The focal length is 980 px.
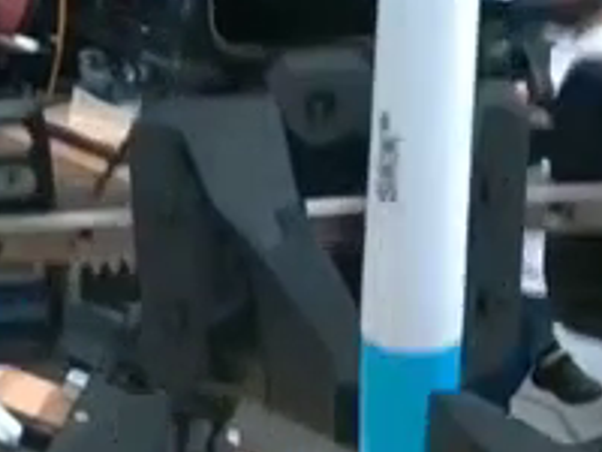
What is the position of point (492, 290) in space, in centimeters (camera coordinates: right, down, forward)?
(3.8, 1.3, 19.8)

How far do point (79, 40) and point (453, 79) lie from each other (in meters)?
4.01

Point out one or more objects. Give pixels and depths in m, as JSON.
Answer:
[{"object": "marker", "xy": [413, 200], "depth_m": 0.121}]

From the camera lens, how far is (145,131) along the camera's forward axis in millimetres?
186

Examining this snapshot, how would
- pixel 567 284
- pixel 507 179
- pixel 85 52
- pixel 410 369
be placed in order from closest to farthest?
pixel 410 369
pixel 507 179
pixel 567 284
pixel 85 52

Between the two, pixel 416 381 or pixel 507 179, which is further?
pixel 507 179

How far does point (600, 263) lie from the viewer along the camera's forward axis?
0.758ft

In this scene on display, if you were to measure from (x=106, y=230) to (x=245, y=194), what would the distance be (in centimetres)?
4.3

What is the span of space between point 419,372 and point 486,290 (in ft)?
0.26

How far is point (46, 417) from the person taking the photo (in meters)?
0.74

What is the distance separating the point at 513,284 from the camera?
199 mm

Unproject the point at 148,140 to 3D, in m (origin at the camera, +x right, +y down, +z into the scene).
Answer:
(-0.029, -0.016, 0.185)

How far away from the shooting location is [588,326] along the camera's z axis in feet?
0.74

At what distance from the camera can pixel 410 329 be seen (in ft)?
0.40

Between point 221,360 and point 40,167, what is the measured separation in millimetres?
61

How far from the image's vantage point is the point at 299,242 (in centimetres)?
16.5

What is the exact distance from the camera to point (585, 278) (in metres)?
0.23
